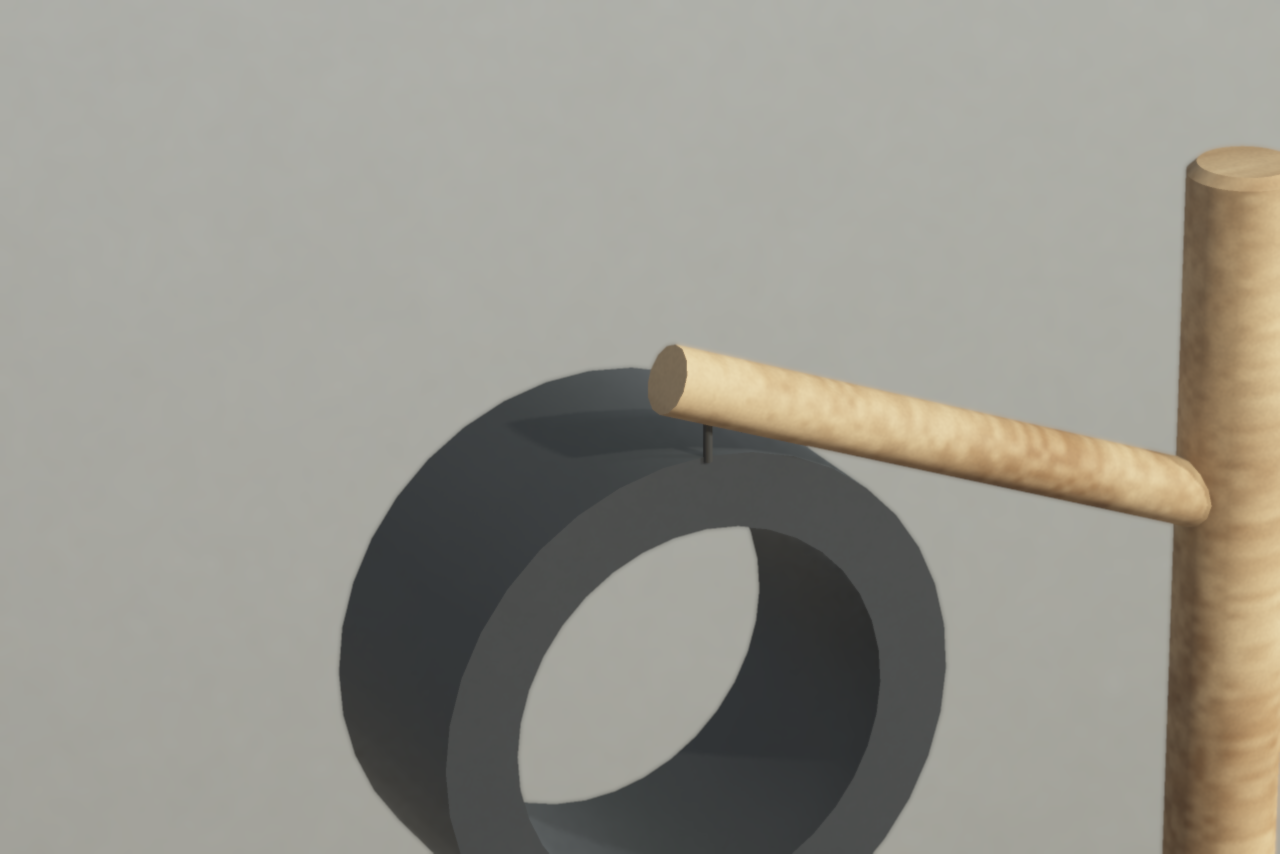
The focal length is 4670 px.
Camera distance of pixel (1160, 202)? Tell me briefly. Approximately 10.6ft.
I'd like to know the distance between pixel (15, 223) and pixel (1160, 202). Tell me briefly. I'd say 2.6ft.
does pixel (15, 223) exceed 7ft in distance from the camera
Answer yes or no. yes
